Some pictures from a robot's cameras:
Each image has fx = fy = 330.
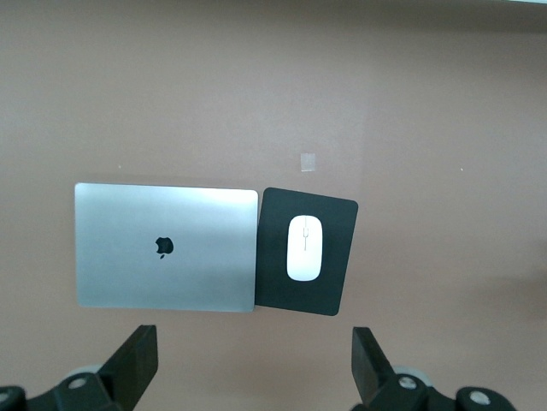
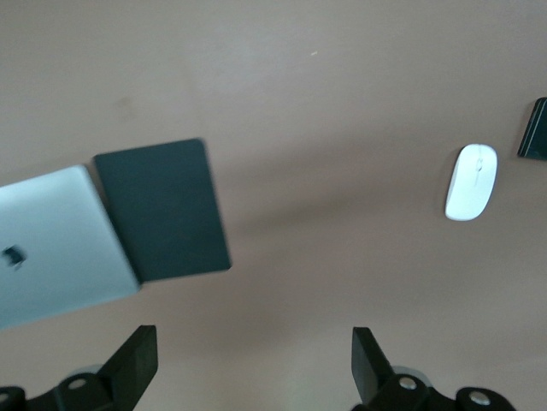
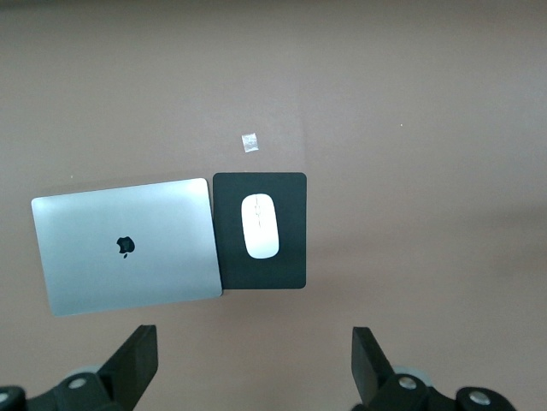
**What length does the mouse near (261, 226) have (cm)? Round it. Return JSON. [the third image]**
{"answer_cm": 11}

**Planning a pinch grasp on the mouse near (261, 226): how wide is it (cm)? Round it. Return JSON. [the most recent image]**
{"answer_cm": 6}

